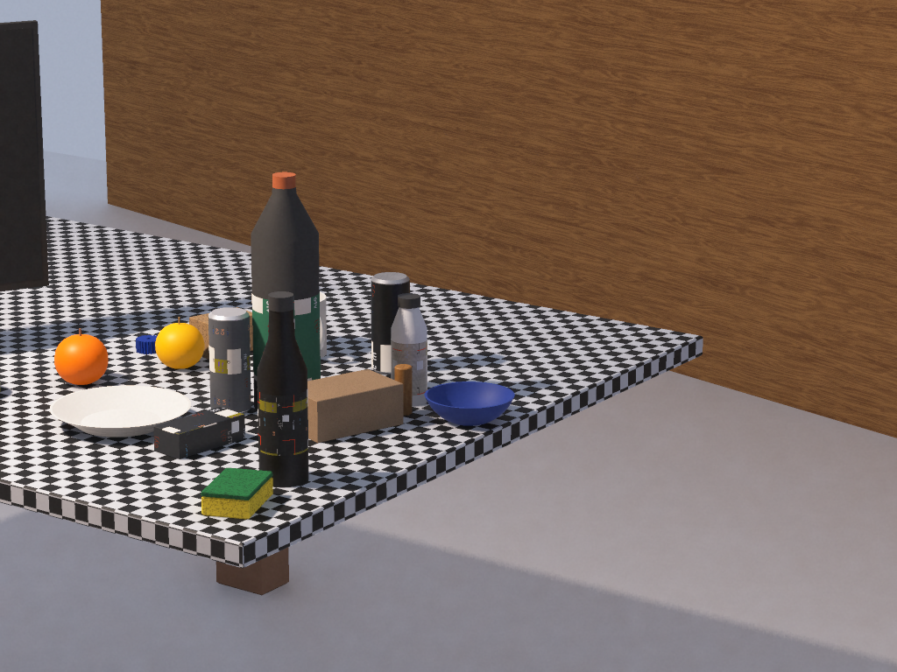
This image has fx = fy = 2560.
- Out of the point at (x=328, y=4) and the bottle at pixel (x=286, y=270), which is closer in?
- the bottle at pixel (x=286, y=270)
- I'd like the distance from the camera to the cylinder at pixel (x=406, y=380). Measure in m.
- approximately 3.32m
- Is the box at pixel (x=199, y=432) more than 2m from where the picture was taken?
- yes
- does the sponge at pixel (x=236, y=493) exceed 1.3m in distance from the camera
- yes
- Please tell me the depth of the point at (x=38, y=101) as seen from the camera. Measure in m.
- approximately 3.51m
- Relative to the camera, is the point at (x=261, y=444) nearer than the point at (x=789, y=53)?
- yes
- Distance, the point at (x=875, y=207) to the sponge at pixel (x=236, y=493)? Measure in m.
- approximately 3.46m
